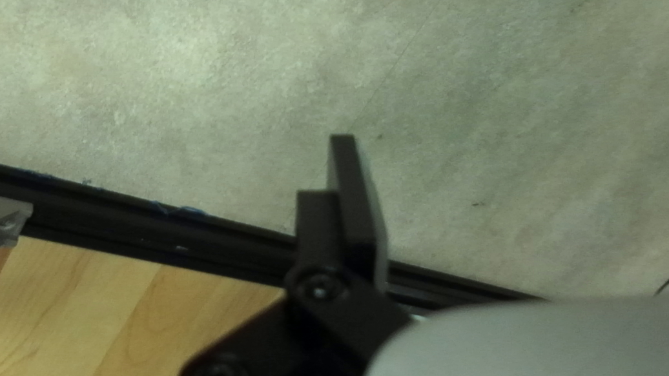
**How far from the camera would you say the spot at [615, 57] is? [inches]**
That's 14 in.

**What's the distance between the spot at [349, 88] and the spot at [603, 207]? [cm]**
Roughly 21 cm.

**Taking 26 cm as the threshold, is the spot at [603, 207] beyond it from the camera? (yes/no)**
Yes

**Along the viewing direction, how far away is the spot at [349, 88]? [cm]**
I'd say 31 cm.

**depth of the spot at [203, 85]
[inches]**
Looks like 11 in.

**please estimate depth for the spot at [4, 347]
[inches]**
14 in, roughly.

